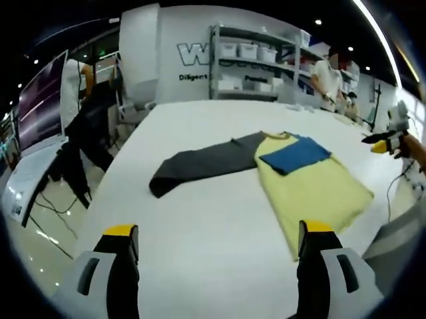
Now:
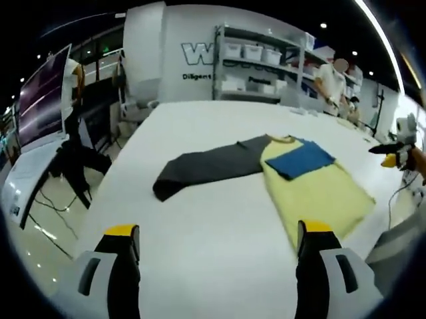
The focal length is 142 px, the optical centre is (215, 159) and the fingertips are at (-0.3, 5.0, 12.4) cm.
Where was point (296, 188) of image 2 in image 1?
[291, 183]
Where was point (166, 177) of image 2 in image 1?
[162, 174]
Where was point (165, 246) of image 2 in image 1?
[161, 242]
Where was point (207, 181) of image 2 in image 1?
[202, 178]
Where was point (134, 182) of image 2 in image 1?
[132, 181]
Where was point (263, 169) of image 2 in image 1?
[258, 165]
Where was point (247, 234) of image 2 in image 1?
[241, 229]
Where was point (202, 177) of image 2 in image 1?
[197, 174]
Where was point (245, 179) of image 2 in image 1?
[240, 175]
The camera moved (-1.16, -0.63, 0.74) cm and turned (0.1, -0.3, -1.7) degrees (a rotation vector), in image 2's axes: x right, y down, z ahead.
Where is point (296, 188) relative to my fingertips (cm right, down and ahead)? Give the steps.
Match in image 1: (291, 183)
Lens distortion: too large to triangulate
Depth by eye: about 28.4 cm
Right of the camera: about 18.6 cm
Down from the camera: about 6.7 cm
Offset = (right, down, depth) - fingertips = (18.6, 6.7, 28.4) - (-0.3, 5.0, 12.4) = (18.9, 1.7, 16.0) cm
Is that point where the fingertips would close? no
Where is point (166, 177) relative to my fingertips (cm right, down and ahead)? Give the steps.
Match in image 1: (162, 174)
Lens distortion: small
With the camera's turn undone = (162, 174) rotated by (-0.1, 0.3, 1.7) degrees = (162, 173)
Shift in x = 162 - 166 = -4 px, too small to triangulate
Depth by eye: about 28.8 cm
Right of the camera: about -10.5 cm
Down from the camera: about 3.8 cm
Offset = (right, down, depth) - fingertips = (-10.5, 3.8, 28.8) - (-0.3, 5.0, 12.4) = (-10.2, -1.2, 16.4) cm
Is that point where the fingertips would close? no
